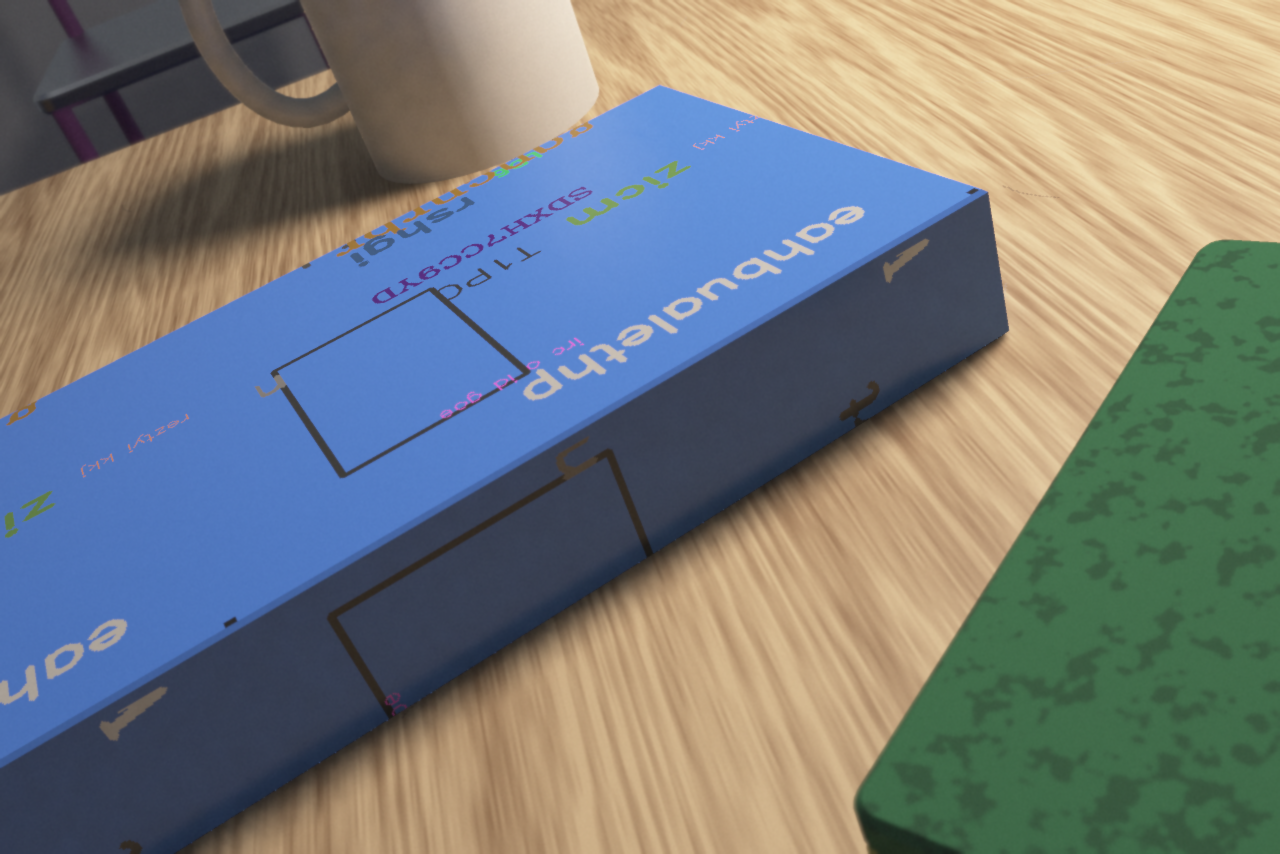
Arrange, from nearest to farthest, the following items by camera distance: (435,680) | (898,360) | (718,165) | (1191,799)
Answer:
(1191,799) < (435,680) < (898,360) < (718,165)

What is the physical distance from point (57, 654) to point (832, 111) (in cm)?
25.3

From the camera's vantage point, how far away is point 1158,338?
166mm

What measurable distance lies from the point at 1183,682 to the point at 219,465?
16.8 centimetres

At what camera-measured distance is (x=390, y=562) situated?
191mm

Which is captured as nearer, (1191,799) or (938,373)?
(1191,799)

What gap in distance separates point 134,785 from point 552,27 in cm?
28.4

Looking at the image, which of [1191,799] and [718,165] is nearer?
[1191,799]

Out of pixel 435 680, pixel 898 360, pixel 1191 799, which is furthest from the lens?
pixel 898 360

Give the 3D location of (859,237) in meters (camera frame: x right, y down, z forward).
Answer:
(0.040, -0.034, 0.220)

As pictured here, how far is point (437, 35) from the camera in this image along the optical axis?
37.4cm

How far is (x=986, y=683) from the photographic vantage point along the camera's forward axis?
12.9 cm

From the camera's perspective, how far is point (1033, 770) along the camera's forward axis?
0.119 metres

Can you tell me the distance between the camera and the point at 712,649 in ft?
0.637

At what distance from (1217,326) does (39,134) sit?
123.78 inches

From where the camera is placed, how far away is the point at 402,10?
1.212 feet

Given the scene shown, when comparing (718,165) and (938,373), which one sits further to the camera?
(718,165)

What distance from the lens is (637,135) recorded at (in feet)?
0.962

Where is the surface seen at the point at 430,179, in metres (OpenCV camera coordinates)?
(-0.070, -0.082, 0.404)

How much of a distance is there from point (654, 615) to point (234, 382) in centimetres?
10.6

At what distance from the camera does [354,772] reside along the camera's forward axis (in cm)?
19.6

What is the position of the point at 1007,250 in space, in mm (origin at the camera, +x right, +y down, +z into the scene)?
(80, -38, 263)

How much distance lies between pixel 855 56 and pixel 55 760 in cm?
30.4
